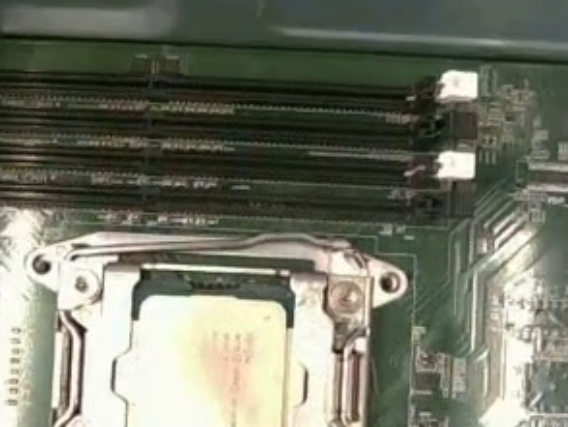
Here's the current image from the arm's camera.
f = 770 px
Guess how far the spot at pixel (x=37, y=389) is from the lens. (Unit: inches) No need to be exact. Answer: 8 inches.
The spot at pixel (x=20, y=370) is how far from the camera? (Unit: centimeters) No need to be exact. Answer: 20 centimeters.
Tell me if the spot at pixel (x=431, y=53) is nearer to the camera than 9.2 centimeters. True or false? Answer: False.
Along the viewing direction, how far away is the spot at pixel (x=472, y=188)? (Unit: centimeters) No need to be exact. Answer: 20 centimeters.
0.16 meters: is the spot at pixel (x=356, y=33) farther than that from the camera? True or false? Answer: True.
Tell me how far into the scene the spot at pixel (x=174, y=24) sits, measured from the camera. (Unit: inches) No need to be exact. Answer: 8 inches.
